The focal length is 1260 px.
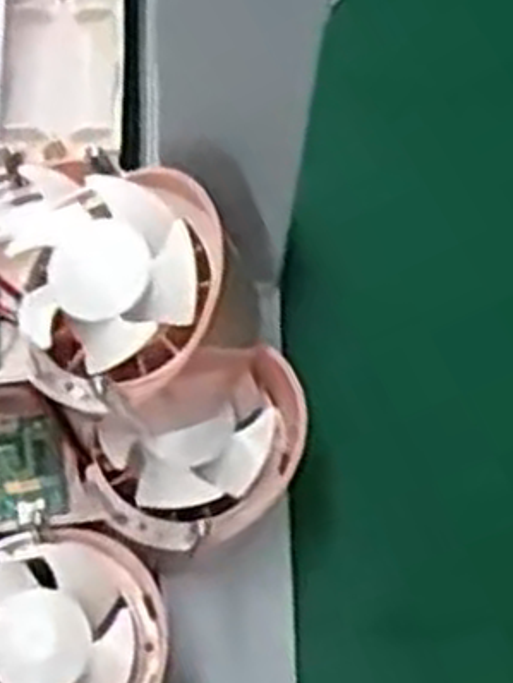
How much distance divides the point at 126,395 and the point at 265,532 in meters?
0.10

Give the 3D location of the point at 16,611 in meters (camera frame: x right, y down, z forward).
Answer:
(-0.062, 0.069, 0.324)

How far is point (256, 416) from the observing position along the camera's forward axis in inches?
13.75

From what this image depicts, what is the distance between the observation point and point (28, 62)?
42.7 centimetres

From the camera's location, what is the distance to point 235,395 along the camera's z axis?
34.5 cm

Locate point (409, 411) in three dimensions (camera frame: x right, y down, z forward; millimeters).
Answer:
(55, 25, 460)

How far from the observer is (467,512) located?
47.5cm

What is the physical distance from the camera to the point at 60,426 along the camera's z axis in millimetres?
361

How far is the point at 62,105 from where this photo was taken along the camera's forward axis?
416 millimetres

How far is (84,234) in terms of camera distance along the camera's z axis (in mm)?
320

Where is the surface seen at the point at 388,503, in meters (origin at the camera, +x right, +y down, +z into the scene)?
(0.048, 0.060, 0.473)

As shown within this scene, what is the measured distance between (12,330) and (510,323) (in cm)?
18.7

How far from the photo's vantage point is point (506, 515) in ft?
1.56

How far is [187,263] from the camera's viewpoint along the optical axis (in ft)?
1.00

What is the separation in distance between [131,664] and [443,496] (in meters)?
0.18
